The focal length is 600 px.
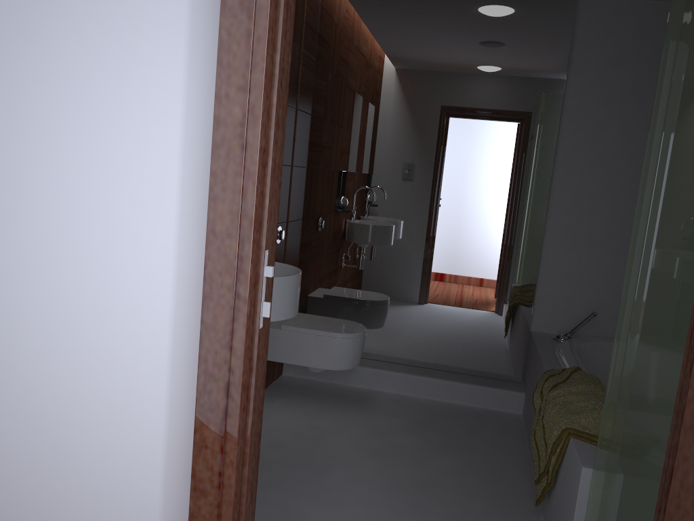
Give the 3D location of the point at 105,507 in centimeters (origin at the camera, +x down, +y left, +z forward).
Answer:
(48, 47, 116)

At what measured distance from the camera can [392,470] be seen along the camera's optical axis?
8.65 feet

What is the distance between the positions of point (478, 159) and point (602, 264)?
3.02 feet

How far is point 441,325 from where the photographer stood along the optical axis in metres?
3.64

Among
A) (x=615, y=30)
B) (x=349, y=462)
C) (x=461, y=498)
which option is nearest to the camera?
(x=461, y=498)

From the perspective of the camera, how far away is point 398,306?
3.67m

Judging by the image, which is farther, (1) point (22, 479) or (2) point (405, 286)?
(2) point (405, 286)

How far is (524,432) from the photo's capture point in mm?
3184

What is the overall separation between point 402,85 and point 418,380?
173cm

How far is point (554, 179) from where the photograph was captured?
3418mm

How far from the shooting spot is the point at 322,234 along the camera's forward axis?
12.2ft

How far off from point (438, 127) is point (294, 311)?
1.70 meters

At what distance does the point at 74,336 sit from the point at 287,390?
95.0 inches

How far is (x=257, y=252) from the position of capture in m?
1.01

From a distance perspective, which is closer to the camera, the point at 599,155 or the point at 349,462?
the point at 349,462

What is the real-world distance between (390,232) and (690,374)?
2.75 m

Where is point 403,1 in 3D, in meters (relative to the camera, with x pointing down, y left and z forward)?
(-1.49, -0.32, 3.45)

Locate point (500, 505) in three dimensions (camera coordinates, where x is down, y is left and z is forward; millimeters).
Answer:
(991, -621, 2430)

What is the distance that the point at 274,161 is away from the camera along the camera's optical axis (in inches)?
39.5

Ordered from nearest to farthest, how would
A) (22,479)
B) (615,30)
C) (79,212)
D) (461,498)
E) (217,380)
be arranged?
1. (217,380)
2. (79,212)
3. (22,479)
4. (461,498)
5. (615,30)

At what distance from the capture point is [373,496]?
2.40 m

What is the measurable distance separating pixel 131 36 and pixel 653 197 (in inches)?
54.5

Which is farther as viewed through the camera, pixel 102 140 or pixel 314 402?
pixel 314 402
